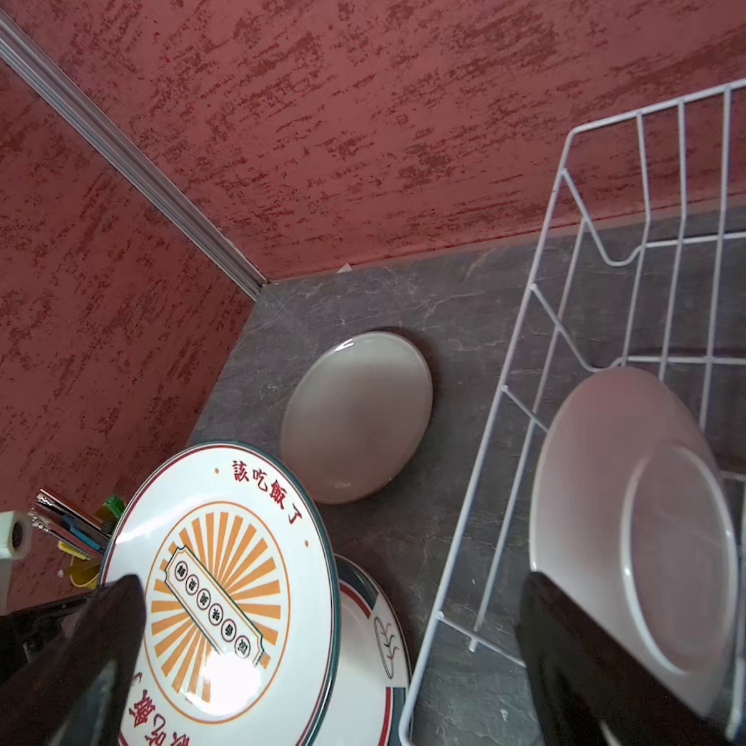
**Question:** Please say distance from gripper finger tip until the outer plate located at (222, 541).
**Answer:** Roughly 22.1 cm.

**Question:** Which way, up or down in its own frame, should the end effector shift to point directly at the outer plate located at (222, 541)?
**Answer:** Down.

